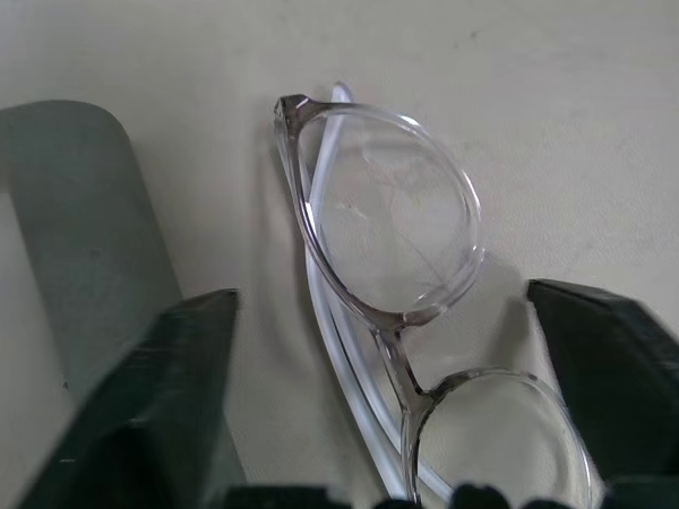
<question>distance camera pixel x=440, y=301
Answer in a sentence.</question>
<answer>The estimated depth of pixel x=440, y=301 from the camera is 11.2cm.</answer>
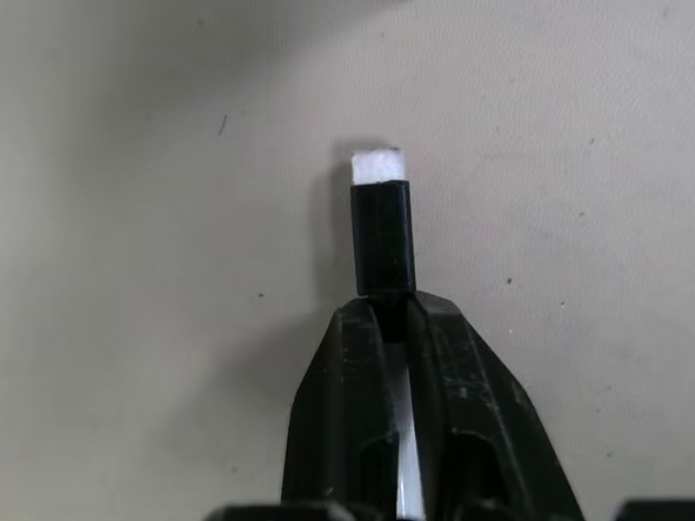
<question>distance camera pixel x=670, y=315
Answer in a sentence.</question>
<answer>The estimated depth of pixel x=670, y=315 from the camera is 9.9cm.</answer>
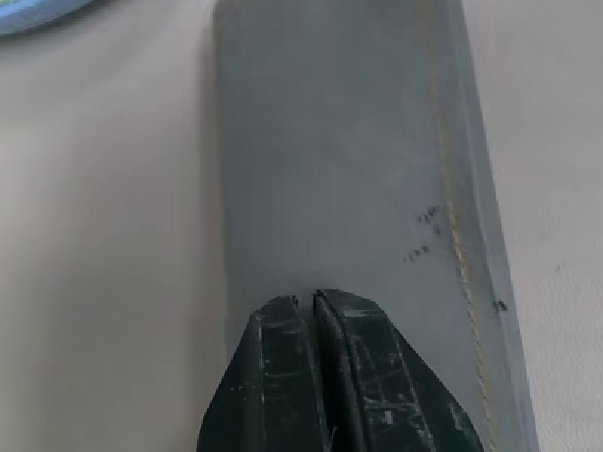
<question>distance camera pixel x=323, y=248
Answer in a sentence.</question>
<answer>The estimated depth of pixel x=323, y=248 from the camera is 10.9cm.</answer>
